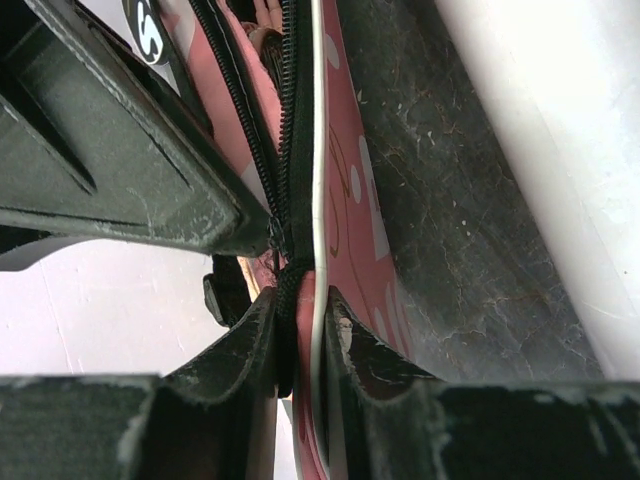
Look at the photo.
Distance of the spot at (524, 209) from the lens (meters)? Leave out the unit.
0.241
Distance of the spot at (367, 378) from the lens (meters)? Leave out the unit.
0.074
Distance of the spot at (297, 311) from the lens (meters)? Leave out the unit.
0.113
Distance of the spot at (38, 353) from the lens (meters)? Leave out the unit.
0.519
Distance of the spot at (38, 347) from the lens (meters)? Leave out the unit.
0.520
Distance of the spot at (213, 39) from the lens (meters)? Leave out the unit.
0.152
